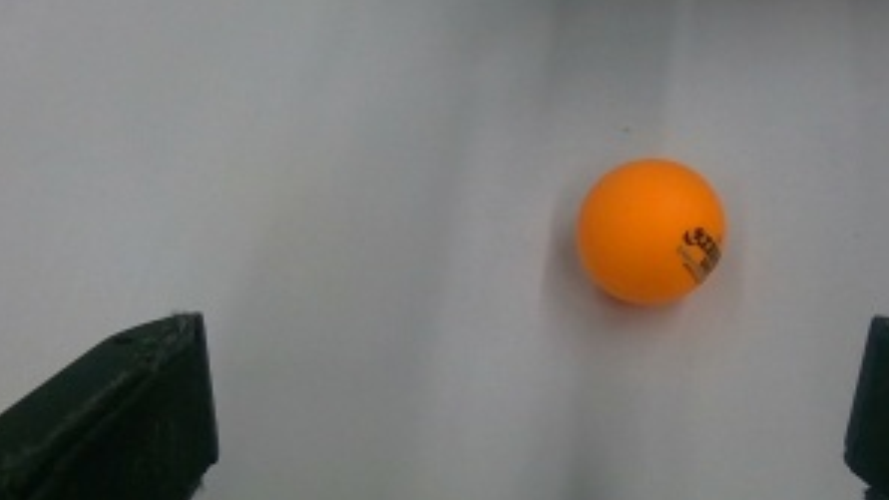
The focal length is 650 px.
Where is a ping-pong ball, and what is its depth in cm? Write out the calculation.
Location: (651, 214)
Edge pixels: (579, 232), (722, 232)
Size in pixels = 722 − 579 = 143 px
Real size ≈ 3.7 cm
Distance from the camera = focal length × real size ÷ size in pixels = 650 × 3.7 ÷ 143 = 16.8 cm
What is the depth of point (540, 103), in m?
0.229
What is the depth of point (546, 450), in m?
0.184
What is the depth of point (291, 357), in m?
0.206
